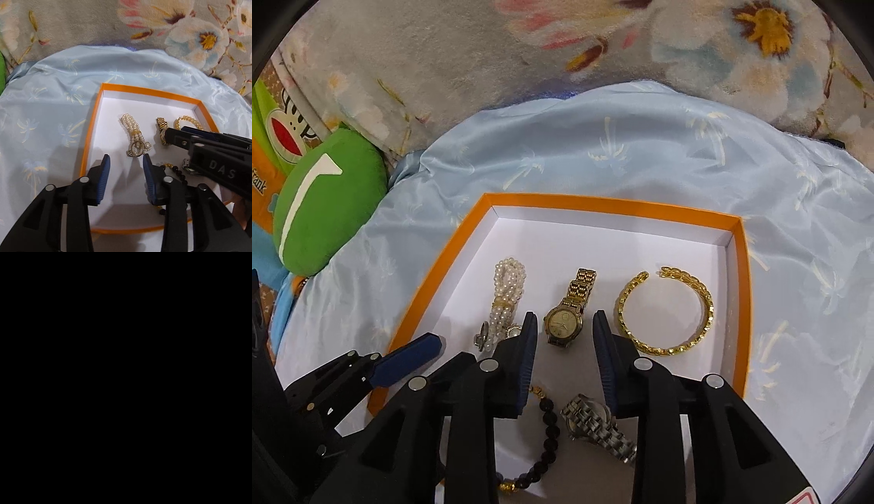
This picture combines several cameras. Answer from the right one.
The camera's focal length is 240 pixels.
How far would I have to move to get from the orange-rimmed box at [742, 280] to the silver watch at [596, 426] in a straight line (centimetres)?
Answer: The distance is about 11.1 cm.
How long would a straight line from the gold watch at [568, 311] to pixel [385, 160] be (centimetres)?
Answer: Somewhere around 49.4 cm.
Estimate the distance between the camera and pixel [447, 127]. In centimetres, please.
Answer: I'd say 28.9 cm.
Which is closer: the silver watch at [596, 426], the gold watch at [568, 311]?
Answer: It's the silver watch.
depth from camera for pixel [667, 70]
In centimetres, please.
Answer: The depth is 17.4 cm.
Of the two, pixel [529, 94] and pixel [513, 69], which one is farther back?
Answer: That would be pixel [529, 94].
How far away from the viewer does the orange-rimmed box at [742, 280] sit (centimetres)?
Answer: Depth: 11.0 cm.
From where this photo was taken, how far away is pixel [593, 408] (centimetres)?
Answer: Looks like 10.3 cm.
